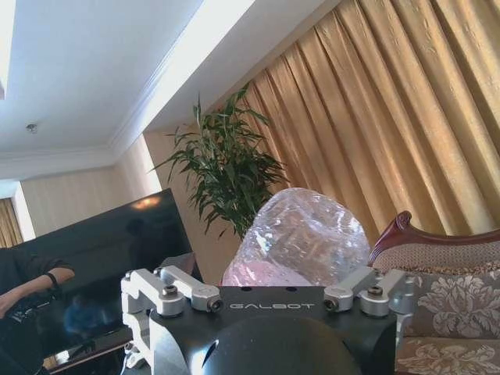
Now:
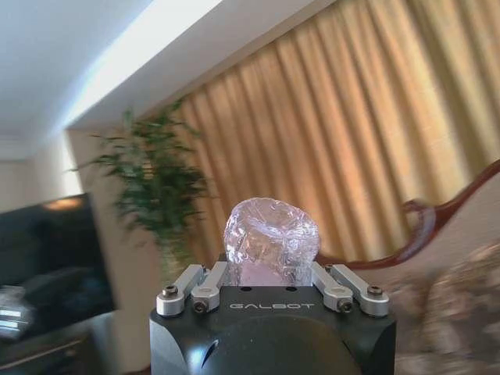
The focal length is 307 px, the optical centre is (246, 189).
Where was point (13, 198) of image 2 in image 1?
[108, 200]
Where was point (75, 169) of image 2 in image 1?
[155, 168]
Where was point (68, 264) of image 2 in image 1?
[159, 255]
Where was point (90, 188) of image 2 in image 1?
[169, 185]
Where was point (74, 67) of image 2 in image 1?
[144, 73]
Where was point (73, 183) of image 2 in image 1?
[155, 181]
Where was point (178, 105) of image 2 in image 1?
[243, 92]
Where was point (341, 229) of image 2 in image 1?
[432, 202]
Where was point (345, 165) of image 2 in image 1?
[432, 130]
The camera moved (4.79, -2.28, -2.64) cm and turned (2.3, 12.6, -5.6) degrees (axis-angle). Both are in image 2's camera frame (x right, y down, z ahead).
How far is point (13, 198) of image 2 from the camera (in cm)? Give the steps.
Same point in image 1: (108, 200)
Lens distortion: small
With the camera's turn undone = (108, 200) rotated by (-2.3, -12.6, 5.6) degrees = (15, 196)
Disparity in x = 15 − 13 = 2 px, too small to triangulate
Estimated depth ≈ 289.3 cm
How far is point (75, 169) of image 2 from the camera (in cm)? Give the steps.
Same point in image 1: (155, 168)
Lens distortion: small
With the camera's turn undone = (155, 168) rotated by (-2.3, -12.6, 5.6) degrees = (78, 166)
Disparity in x = 78 − 75 = 3 px, too small to triangulate
Estimated depth ≈ 261.2 cm
